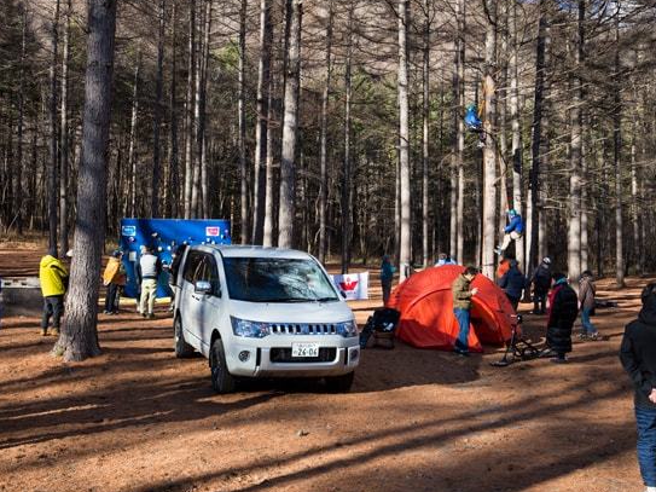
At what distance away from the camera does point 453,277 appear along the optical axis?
45.0 feet

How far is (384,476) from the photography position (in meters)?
6.21

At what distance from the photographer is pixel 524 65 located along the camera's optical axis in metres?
24.4

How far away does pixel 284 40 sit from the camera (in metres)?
18.3

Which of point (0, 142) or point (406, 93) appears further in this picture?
point (0, 142)

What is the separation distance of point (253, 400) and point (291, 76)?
863 centimetres

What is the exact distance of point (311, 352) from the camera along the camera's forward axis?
8602 mm

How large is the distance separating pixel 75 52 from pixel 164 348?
33.9 m

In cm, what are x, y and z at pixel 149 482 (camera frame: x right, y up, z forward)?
(-155, -205, 585)

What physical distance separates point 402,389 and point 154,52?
28.4 m

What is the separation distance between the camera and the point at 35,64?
3108 cm

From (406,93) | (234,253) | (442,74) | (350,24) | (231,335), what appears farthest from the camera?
(442,74)

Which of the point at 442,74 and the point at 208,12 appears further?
the point at 442,74

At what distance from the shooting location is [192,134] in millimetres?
29394

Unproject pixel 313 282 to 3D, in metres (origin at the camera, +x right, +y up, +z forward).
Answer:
(-0.22, -0.53, 9.91)

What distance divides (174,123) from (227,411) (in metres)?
23.0

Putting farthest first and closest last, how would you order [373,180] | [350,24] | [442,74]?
[373,180], [442,74], [350,24]

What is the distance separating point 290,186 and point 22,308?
21.3 ft

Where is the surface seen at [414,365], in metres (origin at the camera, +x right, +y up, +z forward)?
(1.50, -2.07, 11.86)

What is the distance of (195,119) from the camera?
29.6 m

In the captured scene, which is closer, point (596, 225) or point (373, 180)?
point (596, 225)

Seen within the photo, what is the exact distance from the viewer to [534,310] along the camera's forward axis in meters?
19.2

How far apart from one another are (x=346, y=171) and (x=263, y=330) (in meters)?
27.2
